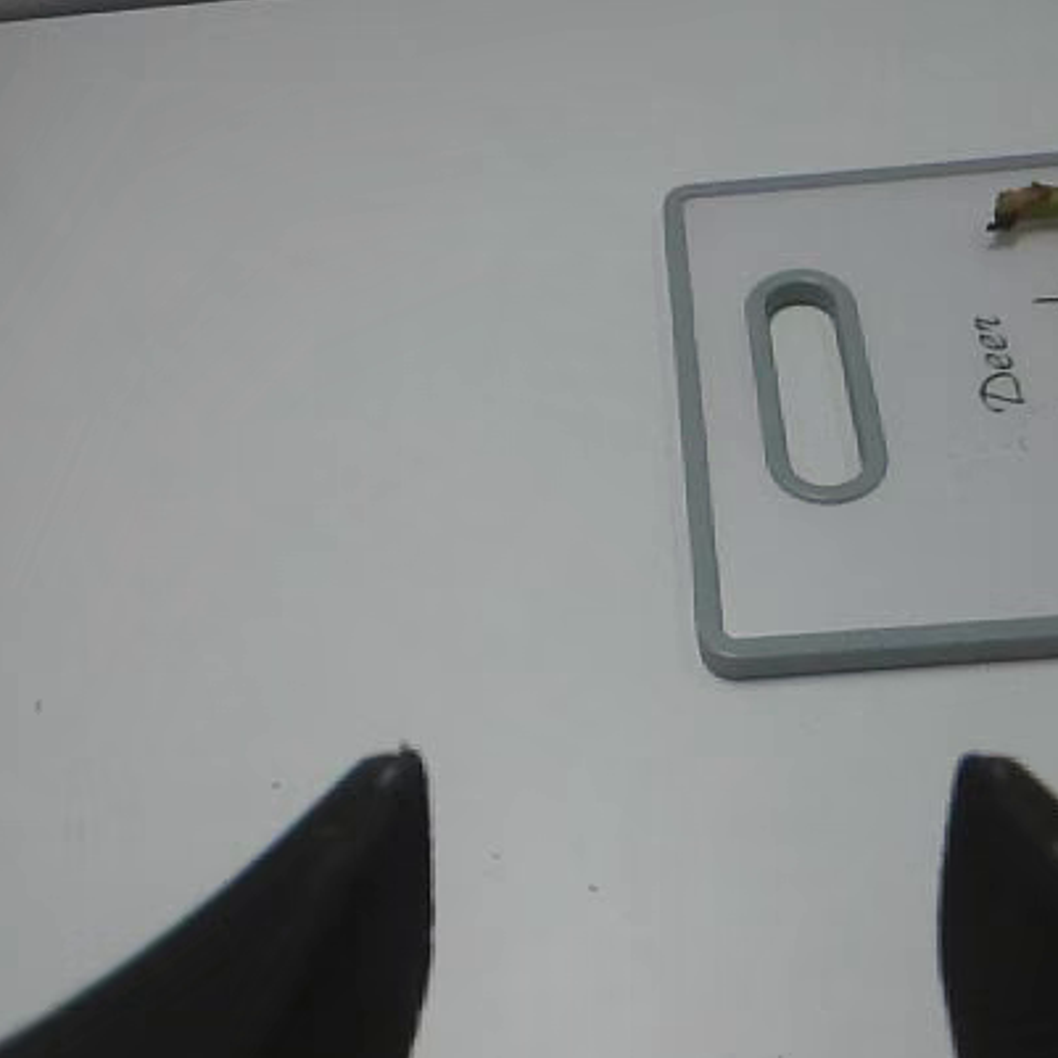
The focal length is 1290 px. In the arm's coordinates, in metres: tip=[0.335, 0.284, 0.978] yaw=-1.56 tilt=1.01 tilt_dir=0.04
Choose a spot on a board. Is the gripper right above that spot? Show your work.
Board: at (993, 550)
Going straight down, the gripper lands: below the picture
Gap right in the picture ≈ 0.093 m
Gap up in the picture ≈ 0.192 m
Picture right, in the arm's axes = (cos(yaw), sin(yaw)) = (cos(-1.56), sin(-1.56)) = (0.011, -1.000)
Picture up, in the arm's axes = (-sin(yaw), cos(yaw)) = (1.000, 0.011)
Move = gap right × picture right + gap up × picture up = 0.093 × (0.011, -1.000) + 0.192 × (1.000, 0.011) = (0.193, -0.091) m
Goal = tip + move = (0.335, 0.284) + (0.193, -0.091) = (0.528, 0.193) m
Length of the move = √(0.193² + (-0.091)²) = 0.213 m
Lined up (within 0.02 m)? 0.213 ≥ 0.02, so no
